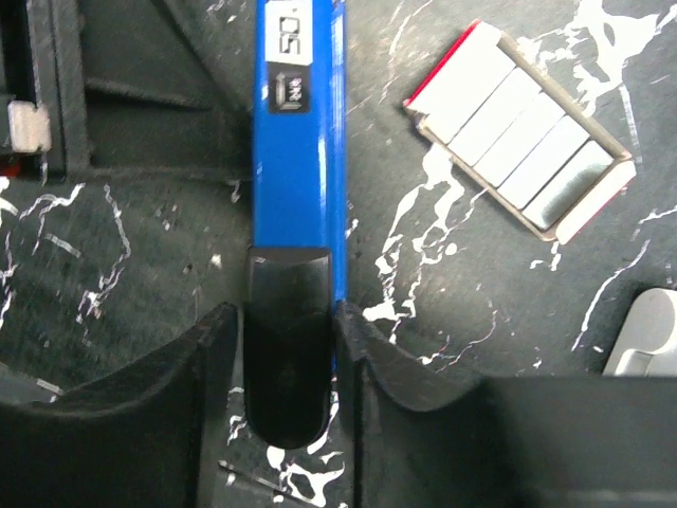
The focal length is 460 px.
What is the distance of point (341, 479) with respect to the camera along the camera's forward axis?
0.738 feet

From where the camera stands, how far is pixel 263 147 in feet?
0.448

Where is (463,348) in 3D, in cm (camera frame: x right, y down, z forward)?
(5.5, 4.2, 20.5)

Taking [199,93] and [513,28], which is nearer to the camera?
[199,93]

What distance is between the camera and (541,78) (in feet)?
0.561

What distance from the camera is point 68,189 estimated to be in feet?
0.606

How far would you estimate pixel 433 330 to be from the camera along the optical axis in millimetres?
203

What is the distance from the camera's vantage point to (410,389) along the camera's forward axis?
0.248 feet

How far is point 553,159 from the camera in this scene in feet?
0.580

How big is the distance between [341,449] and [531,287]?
115mm

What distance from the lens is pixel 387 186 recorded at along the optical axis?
0.609ft

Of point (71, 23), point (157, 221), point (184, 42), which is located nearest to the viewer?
point (71, 23)

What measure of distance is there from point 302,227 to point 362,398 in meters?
0.070

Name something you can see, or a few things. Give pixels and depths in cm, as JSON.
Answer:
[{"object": "blue stapler", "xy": [296, 127], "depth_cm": 13.7}, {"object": "staples", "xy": [518, 127], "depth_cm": 17.4}]

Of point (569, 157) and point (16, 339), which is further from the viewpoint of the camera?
point (16, 339)

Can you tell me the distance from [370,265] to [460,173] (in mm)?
51

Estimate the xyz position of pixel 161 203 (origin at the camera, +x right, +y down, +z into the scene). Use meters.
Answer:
(-0.074, -0.021, 0.187)

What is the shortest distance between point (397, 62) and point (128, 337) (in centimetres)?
16.4
